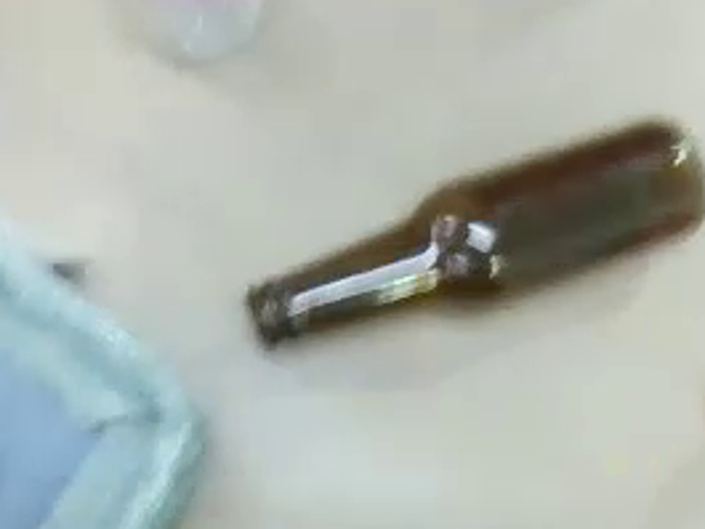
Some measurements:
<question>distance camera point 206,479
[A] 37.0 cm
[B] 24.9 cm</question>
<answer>[A]</answer>
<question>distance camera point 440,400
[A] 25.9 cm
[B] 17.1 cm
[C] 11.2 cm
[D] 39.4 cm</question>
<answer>[D]</answer>
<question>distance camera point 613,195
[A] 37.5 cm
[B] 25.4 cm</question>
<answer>[A]</answer>
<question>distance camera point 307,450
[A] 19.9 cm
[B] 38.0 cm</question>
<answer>[B]</answer>
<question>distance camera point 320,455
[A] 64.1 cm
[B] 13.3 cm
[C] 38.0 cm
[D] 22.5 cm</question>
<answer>[C]</answer>
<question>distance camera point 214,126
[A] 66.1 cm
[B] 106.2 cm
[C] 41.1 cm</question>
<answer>[C]</answer>
